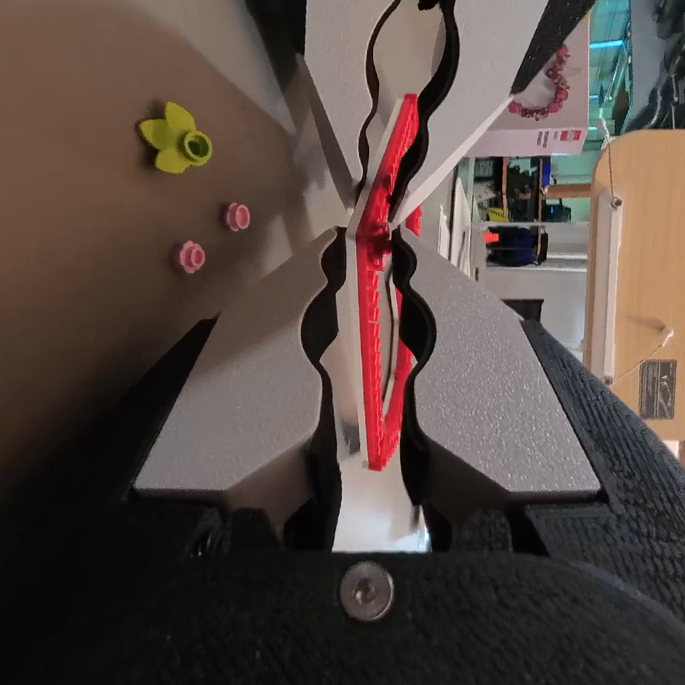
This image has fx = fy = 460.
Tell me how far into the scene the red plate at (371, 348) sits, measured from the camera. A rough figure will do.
0.17 meters
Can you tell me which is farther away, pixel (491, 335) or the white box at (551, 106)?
the white box at (551, 106)
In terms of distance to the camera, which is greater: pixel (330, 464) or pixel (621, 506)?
pixel (330, 464)
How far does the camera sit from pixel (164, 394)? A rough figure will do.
0.08 meters
